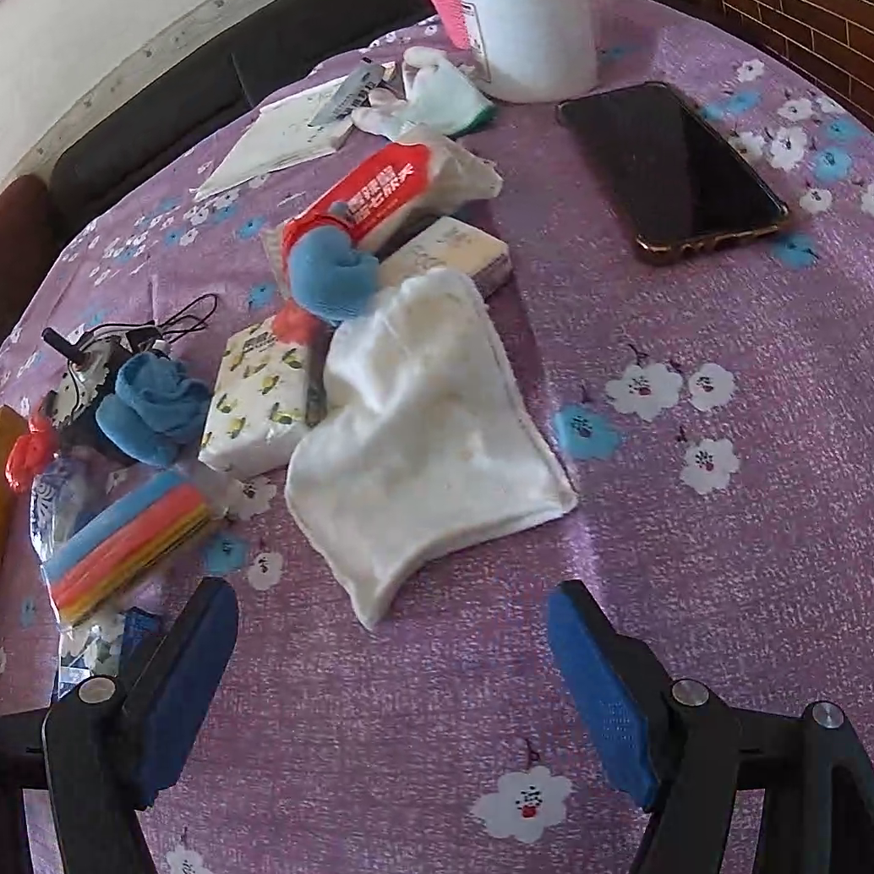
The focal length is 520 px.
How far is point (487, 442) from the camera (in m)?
0.175
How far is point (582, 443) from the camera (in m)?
0.160
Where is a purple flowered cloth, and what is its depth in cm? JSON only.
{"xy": [814, 441], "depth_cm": 12.4}
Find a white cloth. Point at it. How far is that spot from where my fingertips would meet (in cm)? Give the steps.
Where the fingertips would meet: at (395, 590), depth ≈ 12.9 cm
White cloth: at (424, 461), depth ≈ 17.9 cm
Ahead = object depth − fingertip depth = 17.9 − 12.9 = 5.0 cm
Right of the fingertips ≈ 1.0 cm
Down from the fingertips ≈ -3.2 cm
Total distance = √(ahead² + right² + down²) = √(5.0² + 1.0² + (-3.2)²) = 6.0 cm
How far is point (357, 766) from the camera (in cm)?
14.0
